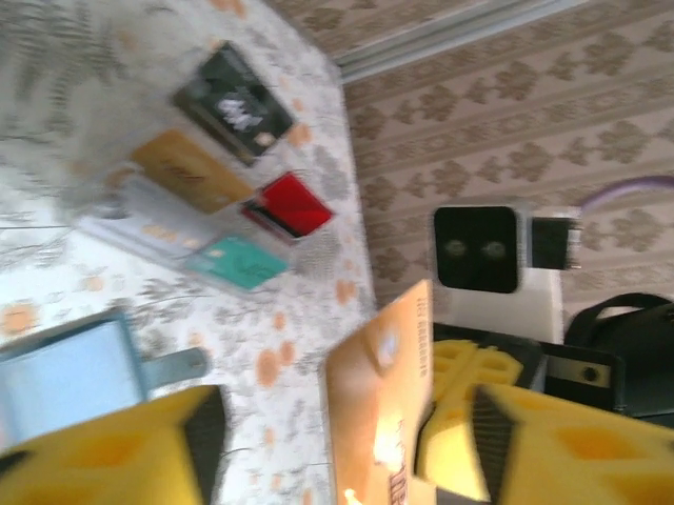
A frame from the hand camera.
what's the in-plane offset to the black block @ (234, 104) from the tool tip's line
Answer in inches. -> left by 3 inches and up by 2 inches
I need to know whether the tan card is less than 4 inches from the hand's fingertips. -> no
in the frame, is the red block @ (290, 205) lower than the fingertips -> no
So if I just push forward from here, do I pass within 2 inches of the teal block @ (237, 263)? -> no
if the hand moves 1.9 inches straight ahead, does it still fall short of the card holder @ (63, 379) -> yes
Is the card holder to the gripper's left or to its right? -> left
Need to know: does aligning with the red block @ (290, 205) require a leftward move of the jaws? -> yes
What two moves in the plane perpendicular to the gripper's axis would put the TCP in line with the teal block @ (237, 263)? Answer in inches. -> left by 4 inches and down by 4 inches
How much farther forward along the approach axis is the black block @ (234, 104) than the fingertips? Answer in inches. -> approx. 9 inches
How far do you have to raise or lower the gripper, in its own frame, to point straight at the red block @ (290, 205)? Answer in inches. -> down by 2 inches
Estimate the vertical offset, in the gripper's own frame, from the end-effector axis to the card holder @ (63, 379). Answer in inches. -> down by 4 inches
